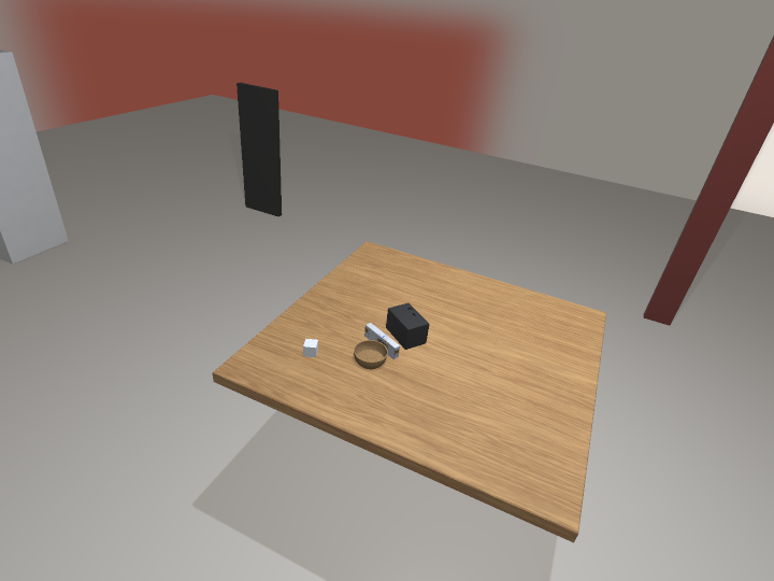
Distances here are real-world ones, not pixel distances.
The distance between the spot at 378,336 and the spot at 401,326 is 5.7 cm.
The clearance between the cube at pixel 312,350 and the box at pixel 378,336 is 11.9 cm.
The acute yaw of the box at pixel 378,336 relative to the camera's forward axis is 45°.
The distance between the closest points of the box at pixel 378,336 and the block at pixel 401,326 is 3.0 cm.
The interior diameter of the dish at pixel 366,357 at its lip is 7.1 cm.
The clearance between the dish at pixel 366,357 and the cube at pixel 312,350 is 8.2 cm.
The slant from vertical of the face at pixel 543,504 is 90°.
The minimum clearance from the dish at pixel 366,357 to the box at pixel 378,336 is 0.9 cm.
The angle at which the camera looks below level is 33°.
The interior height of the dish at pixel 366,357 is 2.2 cm.
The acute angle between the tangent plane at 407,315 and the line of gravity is 88°.
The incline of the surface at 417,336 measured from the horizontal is 90°.
